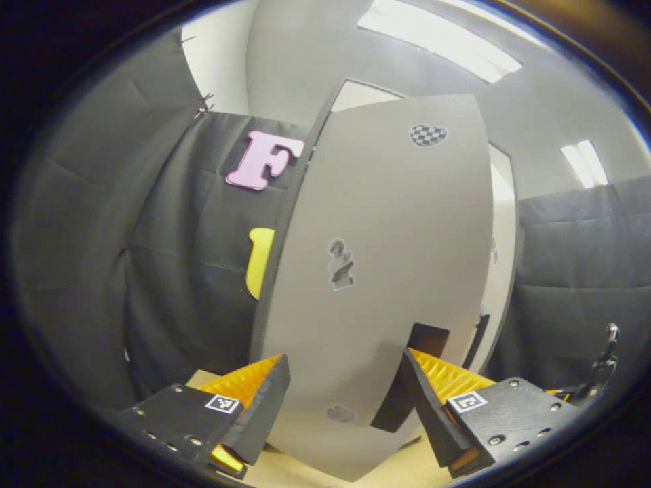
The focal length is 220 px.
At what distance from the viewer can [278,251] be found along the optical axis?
31.1 cm

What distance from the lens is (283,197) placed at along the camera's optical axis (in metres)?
0.89

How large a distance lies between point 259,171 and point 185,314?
0.76 m

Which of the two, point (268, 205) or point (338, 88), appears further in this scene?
point (268, 205)

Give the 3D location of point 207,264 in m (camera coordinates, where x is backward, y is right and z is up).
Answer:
(-0.771, -0.471, -0.092)

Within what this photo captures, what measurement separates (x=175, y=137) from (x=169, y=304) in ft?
2.86

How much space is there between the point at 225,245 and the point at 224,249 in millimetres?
19

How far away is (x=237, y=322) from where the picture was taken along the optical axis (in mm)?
774

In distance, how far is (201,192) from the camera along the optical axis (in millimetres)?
794

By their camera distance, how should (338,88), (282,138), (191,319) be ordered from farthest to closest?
(282,138), (191,319), (338,88)

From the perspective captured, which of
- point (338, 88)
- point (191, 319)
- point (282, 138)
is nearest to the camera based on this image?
point (338, 88)

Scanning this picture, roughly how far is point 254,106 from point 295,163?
2.23 meters

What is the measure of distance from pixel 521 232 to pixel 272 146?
1623mm

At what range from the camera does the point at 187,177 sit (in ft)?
2.56

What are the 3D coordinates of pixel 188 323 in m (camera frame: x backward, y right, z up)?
(-0.714, -0.581, -0.373)

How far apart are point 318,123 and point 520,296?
4.943ft

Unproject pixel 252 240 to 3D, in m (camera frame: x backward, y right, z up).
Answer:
(-0.826, -0.290, 0.014)

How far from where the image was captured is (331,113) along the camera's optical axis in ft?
1.13

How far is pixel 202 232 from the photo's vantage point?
0.78 meters

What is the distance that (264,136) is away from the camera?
0.89 metres

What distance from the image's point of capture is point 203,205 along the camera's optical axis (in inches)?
31.17

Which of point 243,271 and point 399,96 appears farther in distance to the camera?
point 243,271

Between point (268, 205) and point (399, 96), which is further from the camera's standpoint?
point (268, 205)
